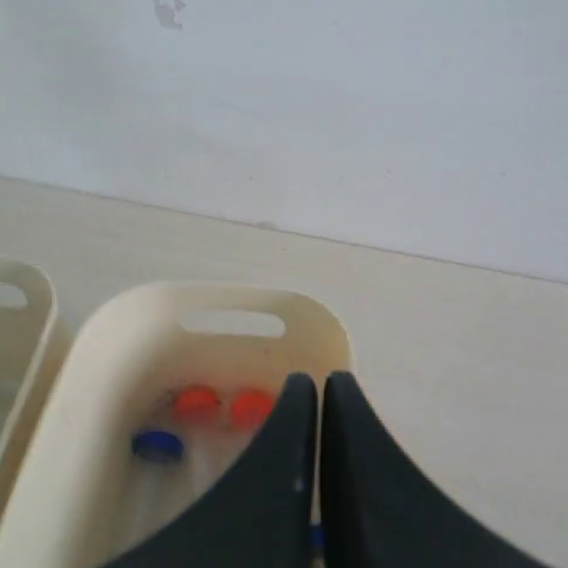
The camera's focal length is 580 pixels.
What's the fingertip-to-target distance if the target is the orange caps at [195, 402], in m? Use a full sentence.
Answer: The Euclidean distance from the gripper fingertips to the orange caps at [195, 402] is 0.386 metres.
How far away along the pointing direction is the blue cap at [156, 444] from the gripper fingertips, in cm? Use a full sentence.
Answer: The forward offset of the blue cap at [156, 444] from the gripper's fingertips along the approach axis is 27.3 centimetres.
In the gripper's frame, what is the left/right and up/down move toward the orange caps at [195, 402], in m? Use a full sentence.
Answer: To line the gripper up with the orange caps at [195, 402] in its own frame, it should move 0.103 metres left and 0.207 metres down.
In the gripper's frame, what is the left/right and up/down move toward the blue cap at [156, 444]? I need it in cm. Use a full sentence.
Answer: To line the gripper up with the blue cap at [156, 444] in its own frame, it should move 12.6 centimetres left and 21.8 centimetres down.
